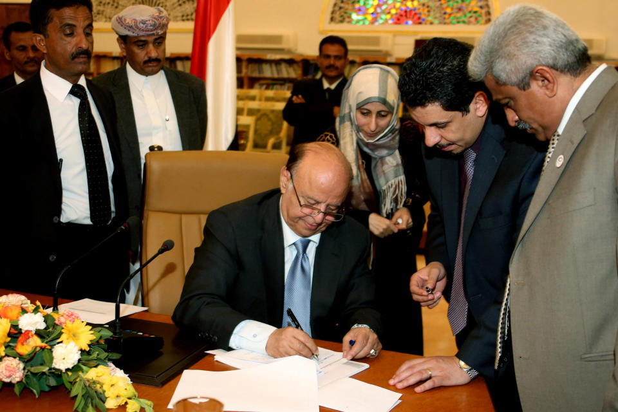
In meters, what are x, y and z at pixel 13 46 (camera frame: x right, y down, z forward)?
(-2.04, -1.10, 3.95)

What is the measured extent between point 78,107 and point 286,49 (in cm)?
578

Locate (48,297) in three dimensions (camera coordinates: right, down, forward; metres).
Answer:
(-0.89, 0.31, 1.96)

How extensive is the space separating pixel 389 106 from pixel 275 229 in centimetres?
98

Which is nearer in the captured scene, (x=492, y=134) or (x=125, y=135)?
(x=492, y=134)

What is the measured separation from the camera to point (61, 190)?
2312 mm

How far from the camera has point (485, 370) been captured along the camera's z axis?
147cm

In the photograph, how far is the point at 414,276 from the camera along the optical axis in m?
1.86

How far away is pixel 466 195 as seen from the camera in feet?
6.20

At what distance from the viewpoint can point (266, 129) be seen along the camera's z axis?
7.34 metres

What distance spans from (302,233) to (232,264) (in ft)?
0.83

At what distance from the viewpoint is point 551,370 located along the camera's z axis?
1.34 meters

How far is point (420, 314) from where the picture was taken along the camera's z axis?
8.66 feet

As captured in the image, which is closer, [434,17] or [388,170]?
[388,170]

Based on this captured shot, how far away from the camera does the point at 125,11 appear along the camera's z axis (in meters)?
3.07

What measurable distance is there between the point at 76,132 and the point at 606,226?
2.09 metres

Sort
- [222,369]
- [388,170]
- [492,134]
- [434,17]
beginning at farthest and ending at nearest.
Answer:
1. [434,17]
2. [388,170]
3. [492,134]
4. [222,369]

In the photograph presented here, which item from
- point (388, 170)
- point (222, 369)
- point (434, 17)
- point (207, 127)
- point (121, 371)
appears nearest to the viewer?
point (121, 371)

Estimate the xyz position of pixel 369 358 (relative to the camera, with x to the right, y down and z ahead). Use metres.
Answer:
(0.17, 0.43, 1.59)

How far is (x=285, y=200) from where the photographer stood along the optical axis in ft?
6.28

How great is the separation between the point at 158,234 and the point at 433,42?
1.21 meters

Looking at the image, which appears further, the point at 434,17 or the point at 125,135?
the point at 434,17

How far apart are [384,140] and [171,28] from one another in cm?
661
